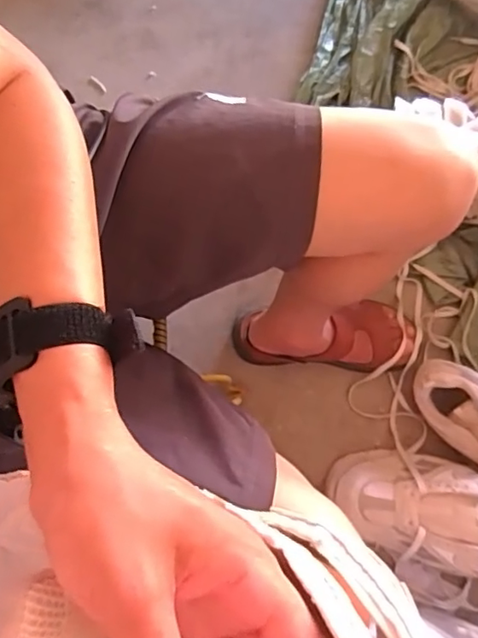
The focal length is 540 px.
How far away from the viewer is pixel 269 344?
0.800 metres

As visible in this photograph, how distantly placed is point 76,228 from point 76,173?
3.5 cm

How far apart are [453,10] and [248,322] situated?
666 mm

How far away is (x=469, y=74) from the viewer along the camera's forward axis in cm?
92.1

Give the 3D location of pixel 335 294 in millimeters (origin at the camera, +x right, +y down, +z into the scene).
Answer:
(97, -30, 576)

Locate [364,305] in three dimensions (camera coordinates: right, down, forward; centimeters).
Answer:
(19.2, -2.8, 88.2)

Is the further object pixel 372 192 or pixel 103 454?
pixel 372 192

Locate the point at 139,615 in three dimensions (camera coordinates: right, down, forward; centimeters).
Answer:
(-3.5, 9.8, 19.9)

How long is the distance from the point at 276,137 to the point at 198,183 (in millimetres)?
72

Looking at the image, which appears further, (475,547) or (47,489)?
(475,547)

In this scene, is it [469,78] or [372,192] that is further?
[469,78]

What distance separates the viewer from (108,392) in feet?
0.809

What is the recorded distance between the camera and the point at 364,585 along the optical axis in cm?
27.8

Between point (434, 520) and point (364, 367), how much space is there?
21.8 cm

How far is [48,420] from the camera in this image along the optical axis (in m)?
0.231

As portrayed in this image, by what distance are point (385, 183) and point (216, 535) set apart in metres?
0.288

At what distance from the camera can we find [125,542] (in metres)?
0.203

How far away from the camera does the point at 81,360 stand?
24.3cm

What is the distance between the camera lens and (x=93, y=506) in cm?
20.6

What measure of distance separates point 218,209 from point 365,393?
533 mm

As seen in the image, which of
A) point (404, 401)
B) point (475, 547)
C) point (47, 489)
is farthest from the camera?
point (404, 401)

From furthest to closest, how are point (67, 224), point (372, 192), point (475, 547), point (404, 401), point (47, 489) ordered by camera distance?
point (404, 401) > point (475, 547) > point (372, 192) > point (67, 224) > point (47, 489)

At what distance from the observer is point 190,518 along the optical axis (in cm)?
22.1
